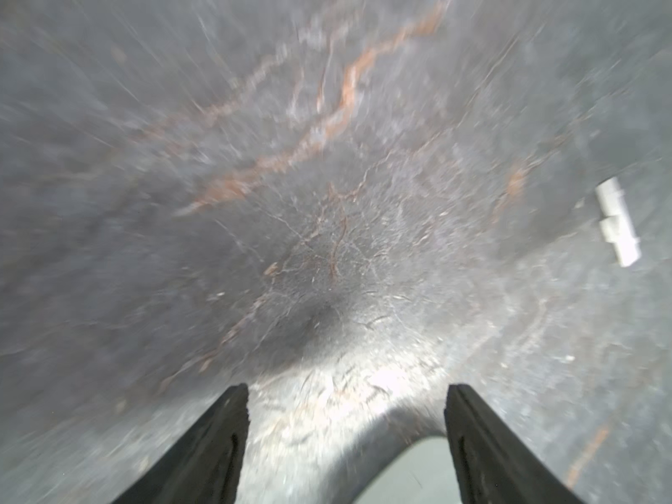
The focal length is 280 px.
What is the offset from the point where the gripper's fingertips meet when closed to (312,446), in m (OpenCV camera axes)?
(-0.014, 0.038, 0.040)

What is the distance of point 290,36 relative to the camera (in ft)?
0.44

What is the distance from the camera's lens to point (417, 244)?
151mm

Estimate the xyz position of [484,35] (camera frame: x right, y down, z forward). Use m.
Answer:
(0.089, -0.122, 0.163)

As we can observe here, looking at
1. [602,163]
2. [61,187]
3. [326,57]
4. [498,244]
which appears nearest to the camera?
[61,187]

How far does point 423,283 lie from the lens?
15.2cm

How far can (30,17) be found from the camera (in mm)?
109

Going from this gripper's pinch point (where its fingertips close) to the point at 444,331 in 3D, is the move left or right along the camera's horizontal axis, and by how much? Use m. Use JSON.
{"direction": "right", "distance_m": 0.058}

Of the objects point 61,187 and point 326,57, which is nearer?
point 61,187

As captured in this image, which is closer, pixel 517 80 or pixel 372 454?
pixel 372 454

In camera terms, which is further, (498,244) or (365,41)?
(498,244)

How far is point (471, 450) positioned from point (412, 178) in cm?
11.4

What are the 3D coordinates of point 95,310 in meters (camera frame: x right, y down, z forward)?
(-0.095, 0.022, 0.115)

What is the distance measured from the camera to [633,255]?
0.19 meters

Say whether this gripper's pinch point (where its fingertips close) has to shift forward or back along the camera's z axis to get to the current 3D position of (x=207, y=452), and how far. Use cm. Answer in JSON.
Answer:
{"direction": "back", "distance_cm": 2.4}

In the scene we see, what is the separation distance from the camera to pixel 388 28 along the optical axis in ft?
0.48

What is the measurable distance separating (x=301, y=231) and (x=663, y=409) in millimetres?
288

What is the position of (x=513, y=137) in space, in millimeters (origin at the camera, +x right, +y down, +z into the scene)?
(109, -66, 168)

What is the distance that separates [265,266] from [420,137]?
0.10 metres

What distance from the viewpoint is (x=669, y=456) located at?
20.3cm

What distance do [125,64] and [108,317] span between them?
9.8 cm

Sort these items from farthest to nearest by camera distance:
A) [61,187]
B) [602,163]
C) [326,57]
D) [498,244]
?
1. [602,163]
2. [498,244]
3. [326,57]
4. [61,187]

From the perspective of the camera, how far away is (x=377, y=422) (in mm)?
145

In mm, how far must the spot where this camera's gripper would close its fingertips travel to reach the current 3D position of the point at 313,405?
47

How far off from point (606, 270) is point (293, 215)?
213 millimetres

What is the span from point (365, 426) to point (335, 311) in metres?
0.06

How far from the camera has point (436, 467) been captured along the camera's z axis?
0.502 feet
